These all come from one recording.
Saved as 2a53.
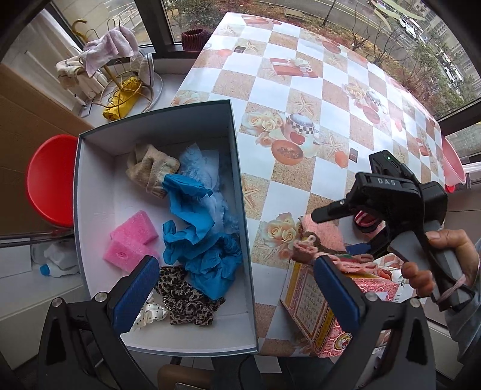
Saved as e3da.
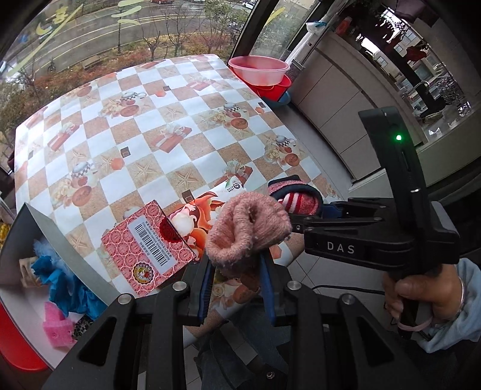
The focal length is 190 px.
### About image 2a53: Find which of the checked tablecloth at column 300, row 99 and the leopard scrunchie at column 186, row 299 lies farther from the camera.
The checked tablecloth.

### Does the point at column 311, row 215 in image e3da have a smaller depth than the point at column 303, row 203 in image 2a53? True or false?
True.

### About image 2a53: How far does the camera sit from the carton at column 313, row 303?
16.1 centimeters.

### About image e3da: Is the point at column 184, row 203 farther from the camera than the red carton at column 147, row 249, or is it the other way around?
The point at column 184, row 203.

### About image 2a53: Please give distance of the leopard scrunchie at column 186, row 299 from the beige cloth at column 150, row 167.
17.8 centimeters.

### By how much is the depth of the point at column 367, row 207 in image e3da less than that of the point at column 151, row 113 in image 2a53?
2.3 centimeters.

